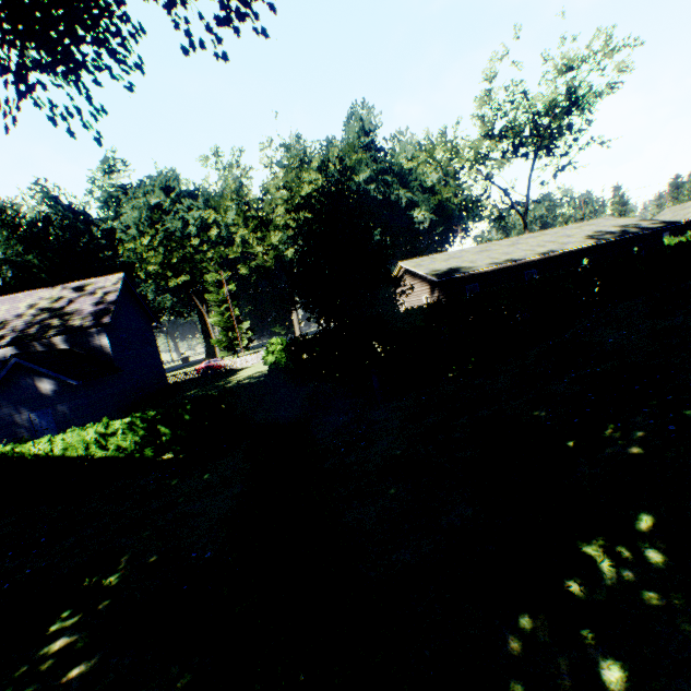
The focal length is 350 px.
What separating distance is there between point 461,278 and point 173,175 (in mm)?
58357

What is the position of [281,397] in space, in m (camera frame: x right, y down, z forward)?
(-1.94, 1.57, 10.47)

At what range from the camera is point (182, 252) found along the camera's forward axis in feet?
197

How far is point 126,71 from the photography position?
26.4 feet

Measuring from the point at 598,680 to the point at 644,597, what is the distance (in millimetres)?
1115

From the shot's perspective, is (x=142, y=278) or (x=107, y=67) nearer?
(x=107, y=67)

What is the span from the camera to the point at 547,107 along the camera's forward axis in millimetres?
36141

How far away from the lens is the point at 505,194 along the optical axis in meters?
43.3

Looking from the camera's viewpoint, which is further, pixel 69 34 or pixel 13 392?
pixel 13 392

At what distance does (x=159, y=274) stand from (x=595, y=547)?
218 ft

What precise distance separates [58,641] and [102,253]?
233 feet

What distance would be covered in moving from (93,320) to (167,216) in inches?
1747

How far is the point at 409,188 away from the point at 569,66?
3873 cm

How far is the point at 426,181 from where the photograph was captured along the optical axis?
68.8m

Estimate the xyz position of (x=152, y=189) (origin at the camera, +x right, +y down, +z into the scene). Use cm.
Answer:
(-3399, -2742, 6111)

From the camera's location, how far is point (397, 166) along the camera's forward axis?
7169 centimetres

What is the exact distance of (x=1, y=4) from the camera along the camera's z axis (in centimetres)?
691

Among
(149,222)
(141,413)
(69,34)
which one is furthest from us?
(149,222)

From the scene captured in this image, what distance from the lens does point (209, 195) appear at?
202ft

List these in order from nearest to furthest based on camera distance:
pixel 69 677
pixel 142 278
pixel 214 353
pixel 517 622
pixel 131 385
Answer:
pixel 517 622
pixel 69 677
pixel 131 385
pixel 142 278
pixel 214 353

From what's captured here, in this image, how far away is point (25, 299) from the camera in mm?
28097

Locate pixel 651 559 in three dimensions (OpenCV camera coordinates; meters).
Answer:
(3.60, 2.52, 4.14)

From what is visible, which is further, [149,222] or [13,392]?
[149,222]
